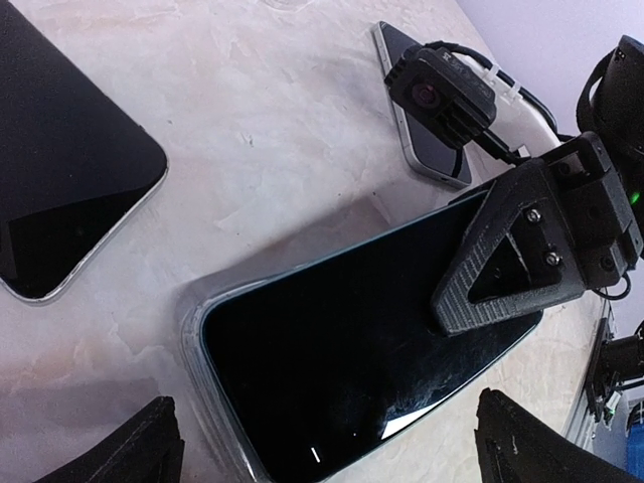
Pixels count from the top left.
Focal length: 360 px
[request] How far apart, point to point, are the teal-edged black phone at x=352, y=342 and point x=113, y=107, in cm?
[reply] It's about 11.8 centimetres.
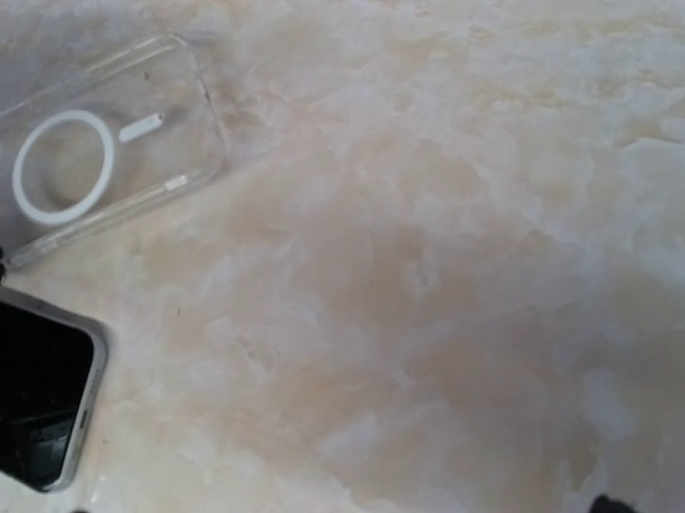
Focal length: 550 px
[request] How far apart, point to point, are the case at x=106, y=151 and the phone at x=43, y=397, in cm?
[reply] It's about 11.5 centimetres.
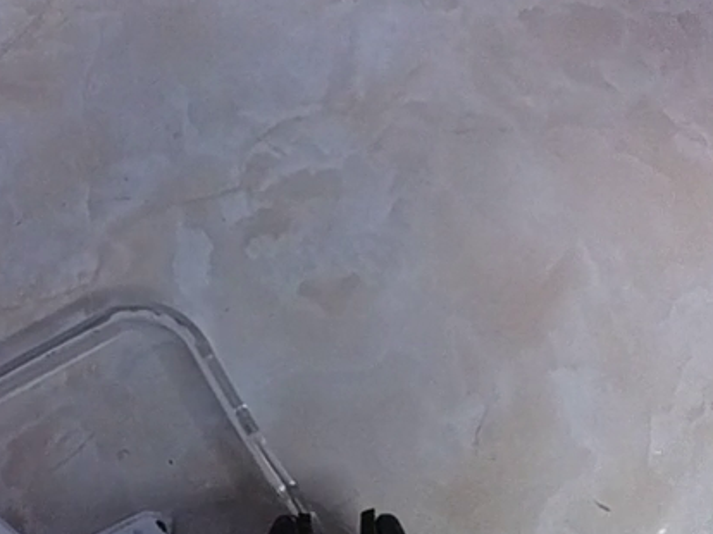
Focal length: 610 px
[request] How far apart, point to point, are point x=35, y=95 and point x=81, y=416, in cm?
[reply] It's about 7.3 centimetres.
